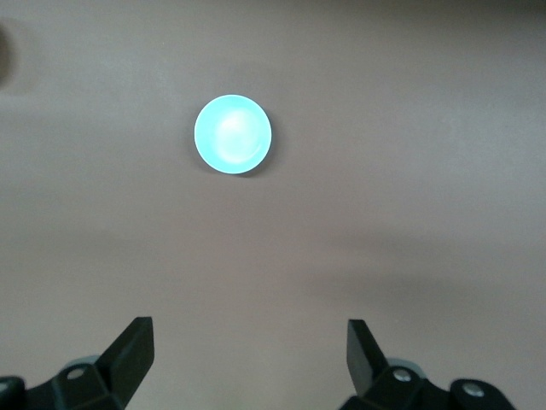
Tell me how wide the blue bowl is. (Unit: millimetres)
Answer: 121 mm
